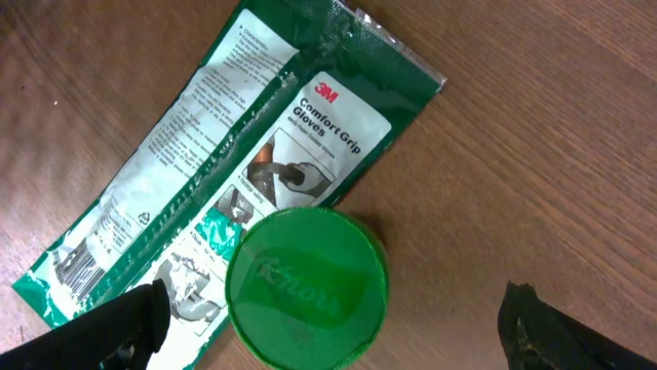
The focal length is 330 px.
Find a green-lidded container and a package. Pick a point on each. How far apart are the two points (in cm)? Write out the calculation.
Green-lidded container: pixel (306, 279), depth ≈ 13.0 cm
Package: pixel (306, 91), depth ≈ 21.6 cm
Difference in the image plane ≈ 9.7 cm
Depth difference = 21.6 - 13.0 = 8.6 cm
Straight-line distance = √(difference in the image plane² + depth difference²) = √(9.7² + 8.6²) = 13.0 cm
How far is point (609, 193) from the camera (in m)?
0.189
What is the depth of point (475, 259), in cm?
19.7
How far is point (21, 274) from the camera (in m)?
0.254
